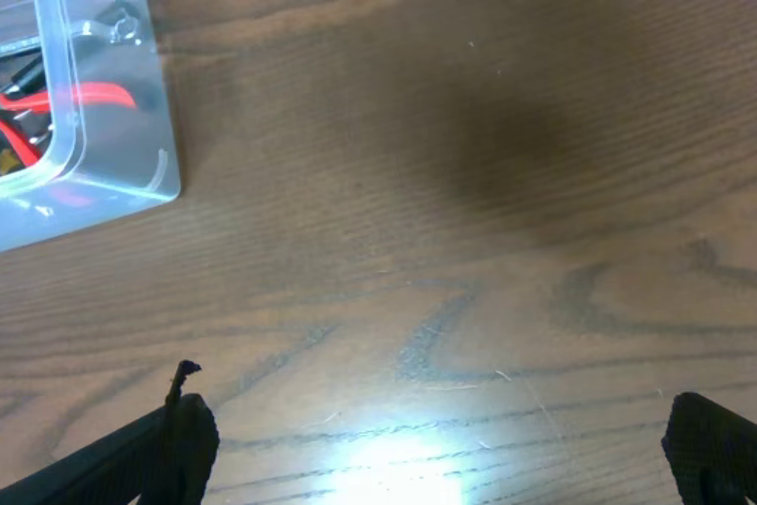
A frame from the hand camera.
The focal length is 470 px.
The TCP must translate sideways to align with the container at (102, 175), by 16.2 cm left.
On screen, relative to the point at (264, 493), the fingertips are higher.
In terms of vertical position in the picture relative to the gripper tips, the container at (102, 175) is further up.
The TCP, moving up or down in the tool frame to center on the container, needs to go 1.5 cm up.
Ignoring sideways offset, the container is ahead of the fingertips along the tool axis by 15.0 cm.
